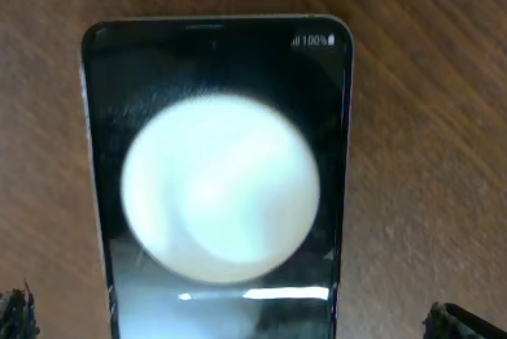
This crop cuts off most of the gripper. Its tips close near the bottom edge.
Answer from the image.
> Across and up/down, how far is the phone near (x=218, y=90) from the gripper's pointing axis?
left by 0.5 centimeters / up by 4.2 centimeters
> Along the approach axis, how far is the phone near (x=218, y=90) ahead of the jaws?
4.3 centimeters
